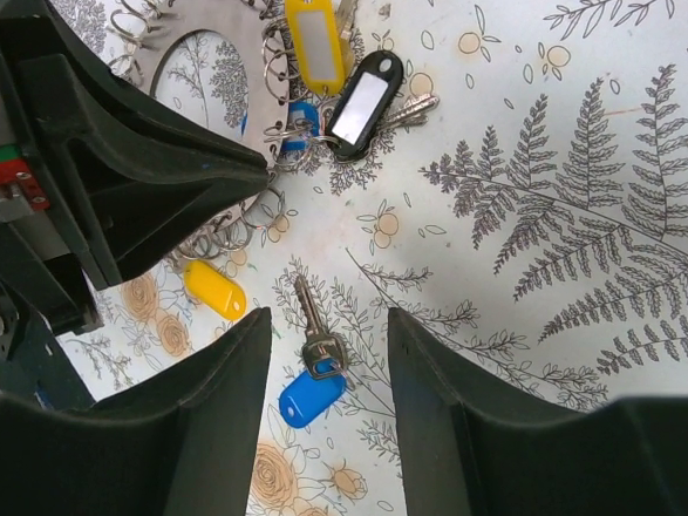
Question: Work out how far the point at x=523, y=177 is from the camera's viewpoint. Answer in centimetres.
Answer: Approximately 17.6 cm

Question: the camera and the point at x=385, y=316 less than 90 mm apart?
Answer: No

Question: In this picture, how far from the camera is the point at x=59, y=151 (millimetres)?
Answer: Approximately 104 mm

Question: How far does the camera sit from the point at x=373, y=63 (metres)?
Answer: Approximately 0.199 m

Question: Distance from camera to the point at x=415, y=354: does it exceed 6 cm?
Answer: Yes

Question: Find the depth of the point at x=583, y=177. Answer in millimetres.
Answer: Approximately 166 mm

